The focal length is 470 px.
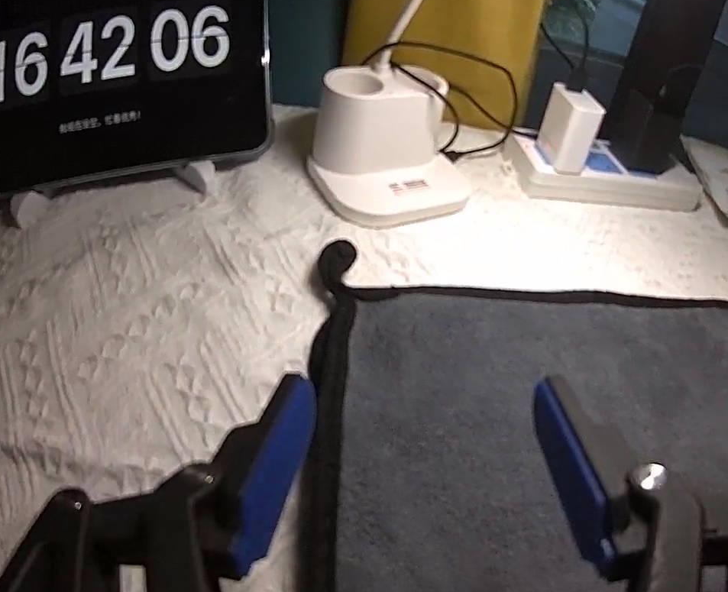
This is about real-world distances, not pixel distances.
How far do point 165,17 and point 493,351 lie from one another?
0.303 meters

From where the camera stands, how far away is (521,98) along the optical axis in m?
0.349

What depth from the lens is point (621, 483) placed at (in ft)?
0.214

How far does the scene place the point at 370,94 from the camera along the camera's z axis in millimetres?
282

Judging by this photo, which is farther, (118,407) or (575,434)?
(118,407)

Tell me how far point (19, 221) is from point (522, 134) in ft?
1.299

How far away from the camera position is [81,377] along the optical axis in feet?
0.638

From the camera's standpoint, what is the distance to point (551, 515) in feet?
0.527

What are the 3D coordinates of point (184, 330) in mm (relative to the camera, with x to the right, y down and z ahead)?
(-90, 18, 222)

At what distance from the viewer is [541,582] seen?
5.41 inches

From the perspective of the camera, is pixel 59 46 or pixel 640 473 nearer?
pixel 640 473

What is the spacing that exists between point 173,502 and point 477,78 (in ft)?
1.197

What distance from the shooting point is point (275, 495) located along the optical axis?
8.2 centimetres

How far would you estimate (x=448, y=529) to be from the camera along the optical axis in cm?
15.7

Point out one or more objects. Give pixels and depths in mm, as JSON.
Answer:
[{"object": "lamp", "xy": [385, 157], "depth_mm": 314}, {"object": "bench", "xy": [41, 356], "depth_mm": 197}]

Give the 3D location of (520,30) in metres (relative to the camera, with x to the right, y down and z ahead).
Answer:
(0.114, -0.200, 0.298)

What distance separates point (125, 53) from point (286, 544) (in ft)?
1.015

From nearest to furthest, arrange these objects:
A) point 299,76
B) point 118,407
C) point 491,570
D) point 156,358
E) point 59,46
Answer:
point 491,570, point 118,407, point 156,358, point 59,46, point 299,76
